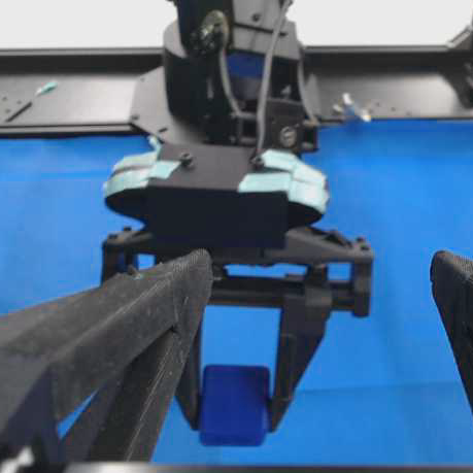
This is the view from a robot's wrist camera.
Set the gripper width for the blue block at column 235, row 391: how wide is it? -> 3.5 cm
